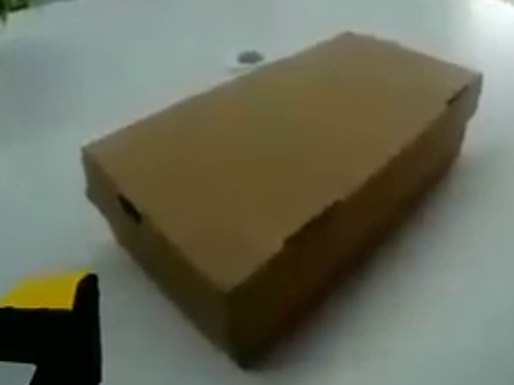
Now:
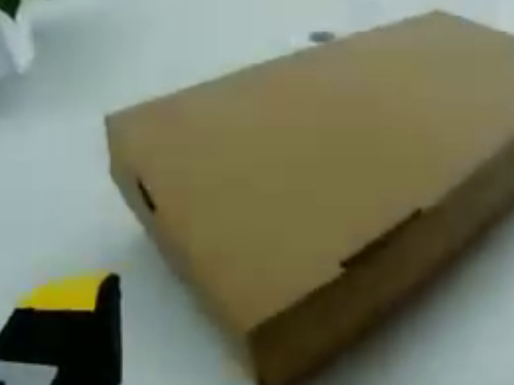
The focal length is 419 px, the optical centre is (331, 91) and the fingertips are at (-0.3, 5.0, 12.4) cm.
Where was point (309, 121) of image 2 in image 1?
[249, 140]
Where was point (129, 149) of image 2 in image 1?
[106, 172]
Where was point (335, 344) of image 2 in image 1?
[290, 311]
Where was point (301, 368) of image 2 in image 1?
[265, 335]
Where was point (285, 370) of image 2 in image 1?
[254, 336]
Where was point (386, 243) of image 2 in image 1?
[318, 225]
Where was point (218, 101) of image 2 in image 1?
[177, 128]
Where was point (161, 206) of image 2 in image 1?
[144, 214]
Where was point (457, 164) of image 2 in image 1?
[367, 163]
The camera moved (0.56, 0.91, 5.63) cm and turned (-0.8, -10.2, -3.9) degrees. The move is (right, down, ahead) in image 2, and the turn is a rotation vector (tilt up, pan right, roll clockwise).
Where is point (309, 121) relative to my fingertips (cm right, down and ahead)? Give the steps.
Match in image 1: (249, 140)
Lens distortion: too large to triangulate
Depth ≈ 21.0 cm
Right of the camera = (x - centre x) * depth / focal length = (309 - 331) * 21.0 / 419 = -1.1 cm
Down from the camera = (y - centre y) * depth / focal length = (121 - 91) * 21.0 / 419 = 1.5 cm
From the fingertips = (right, down, depth) - fingertips = (-1.1, 1.5, 21.0) - (-0.3, 5.0, 12.4) = (-0.8, -3.5, 8.6) cm
Is that point where the fingertips would close? no
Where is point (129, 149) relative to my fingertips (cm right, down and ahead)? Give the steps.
Match in image 1: (106, 172)
Lens distortion: too large to triangulate
Depth ≈ 18.2 cm
Right of the camera ≈ -9.6 cm
Down from the camera ≈ 2.7 cm
From the fingertips = (right, down, depth) - fingertips = (-9.6, 2.7, 18.2) - (-0.3, 5.0, 12.4) = (-9.3, -2.3, 5.8) cm
Is that point where the fingertips would close? no
